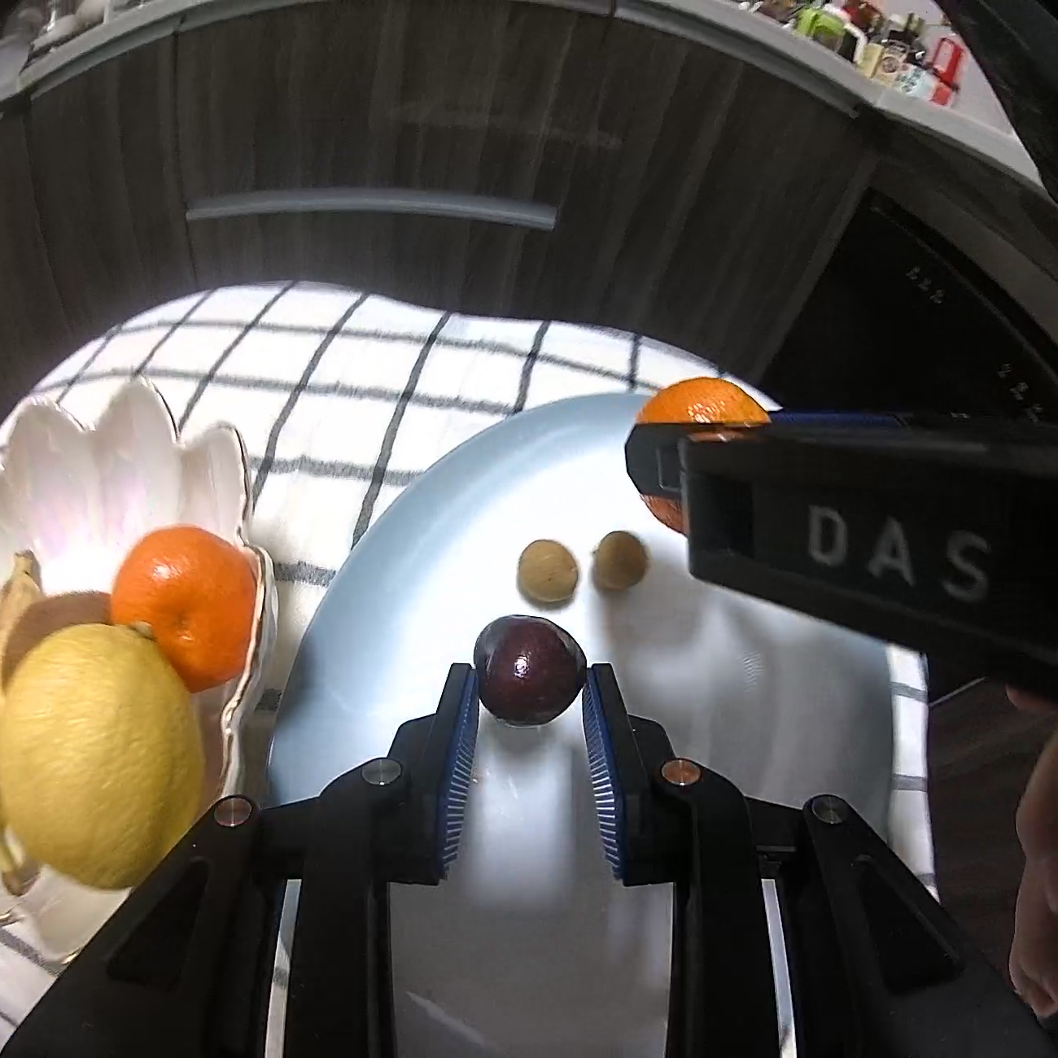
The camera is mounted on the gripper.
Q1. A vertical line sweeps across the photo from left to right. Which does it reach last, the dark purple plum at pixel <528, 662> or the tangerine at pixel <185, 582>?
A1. the dark purple plum

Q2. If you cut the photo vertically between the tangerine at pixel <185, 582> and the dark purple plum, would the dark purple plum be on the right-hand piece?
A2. yes

